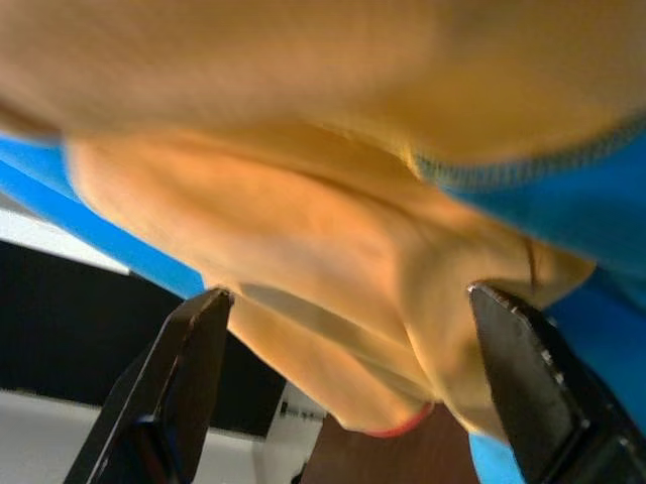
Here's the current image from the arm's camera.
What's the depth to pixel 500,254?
Approx. 0.111 m.
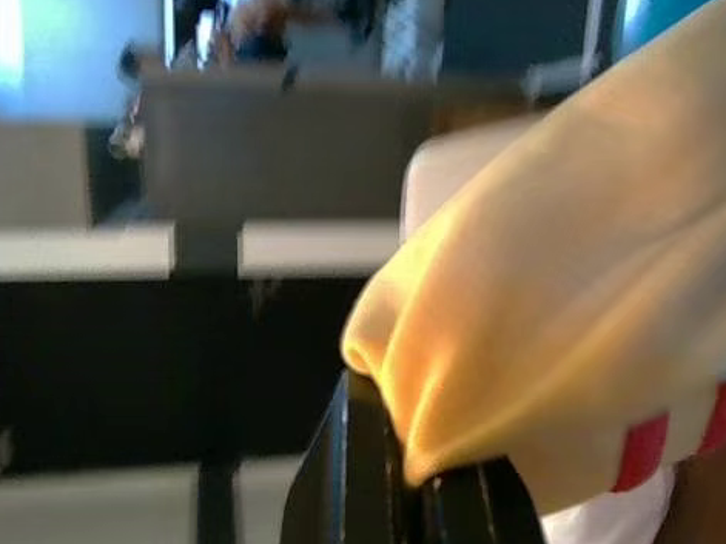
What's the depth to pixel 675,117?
Approx. 0.078 m.
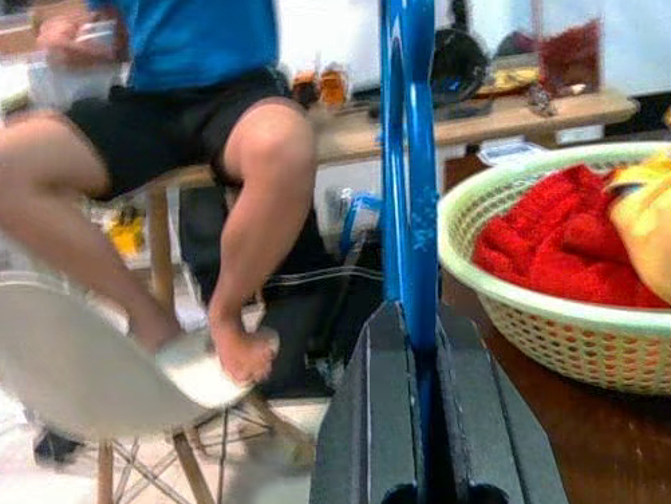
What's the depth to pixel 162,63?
Approx. 0.983 m.
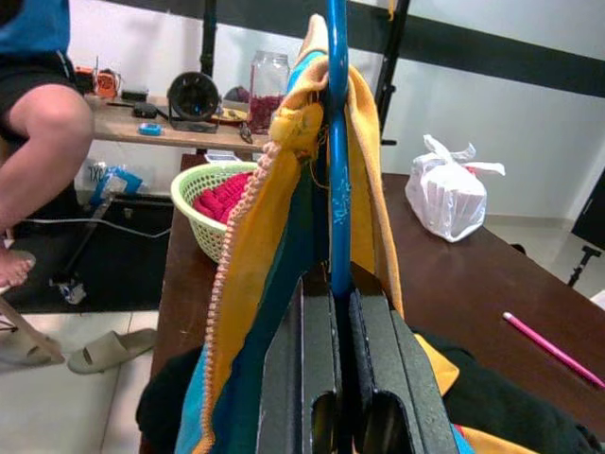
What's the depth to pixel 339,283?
Approx. 0.090 m.
